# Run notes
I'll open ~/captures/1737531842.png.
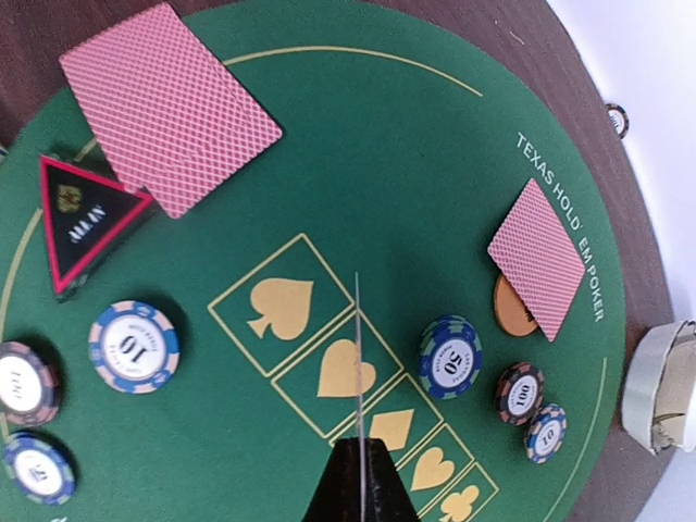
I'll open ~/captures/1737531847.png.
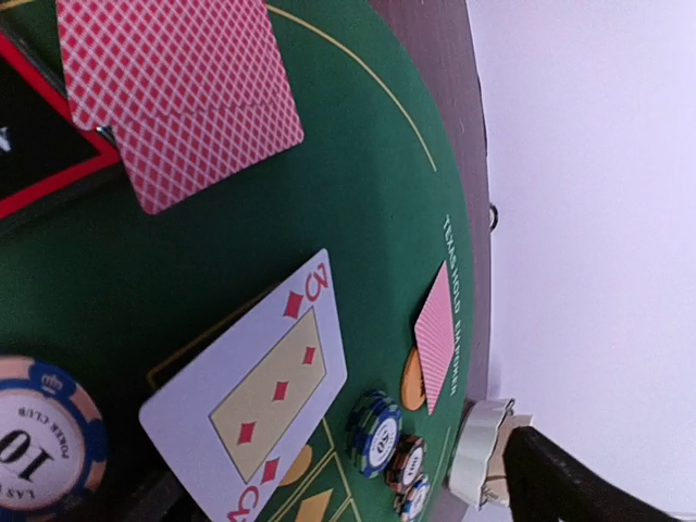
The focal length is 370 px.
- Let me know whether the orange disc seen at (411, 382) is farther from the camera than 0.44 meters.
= No
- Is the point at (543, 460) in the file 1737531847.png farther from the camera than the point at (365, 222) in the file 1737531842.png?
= No
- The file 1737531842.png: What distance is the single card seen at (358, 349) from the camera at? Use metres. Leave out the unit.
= 0.173
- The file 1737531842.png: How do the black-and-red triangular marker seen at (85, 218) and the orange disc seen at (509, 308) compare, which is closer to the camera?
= black-and-red triangular marker
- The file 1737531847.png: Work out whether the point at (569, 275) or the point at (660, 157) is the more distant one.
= point at (569, 275)
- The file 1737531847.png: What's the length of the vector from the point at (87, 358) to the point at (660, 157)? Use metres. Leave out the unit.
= 0.453
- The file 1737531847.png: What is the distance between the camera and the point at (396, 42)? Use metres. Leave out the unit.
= 0.174
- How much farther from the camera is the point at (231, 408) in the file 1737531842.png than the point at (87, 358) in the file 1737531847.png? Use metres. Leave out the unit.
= 0.090
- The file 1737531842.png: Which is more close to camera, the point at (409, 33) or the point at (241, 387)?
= point at (241, 387)
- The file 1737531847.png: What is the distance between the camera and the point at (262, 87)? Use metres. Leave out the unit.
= 0.097
